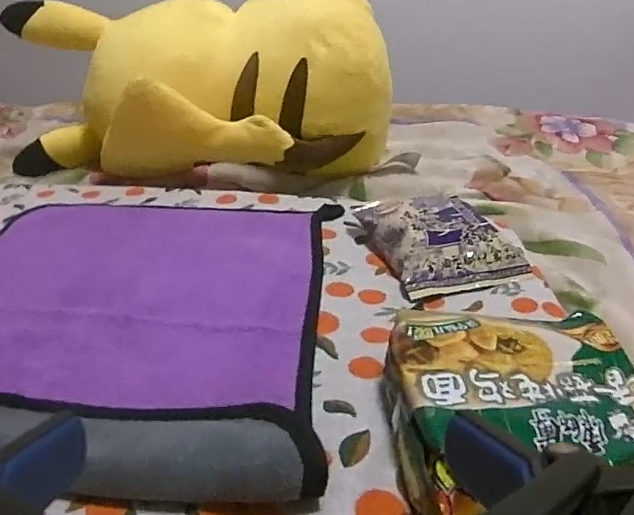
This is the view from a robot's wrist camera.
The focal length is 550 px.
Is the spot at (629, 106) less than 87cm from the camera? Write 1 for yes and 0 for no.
0
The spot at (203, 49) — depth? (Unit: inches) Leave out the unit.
23.6
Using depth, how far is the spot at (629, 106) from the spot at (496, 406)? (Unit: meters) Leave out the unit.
1.765
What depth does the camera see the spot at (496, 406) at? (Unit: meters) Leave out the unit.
0.235
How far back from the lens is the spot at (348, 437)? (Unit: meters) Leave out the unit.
0.265
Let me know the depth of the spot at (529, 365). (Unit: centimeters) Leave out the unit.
26.7
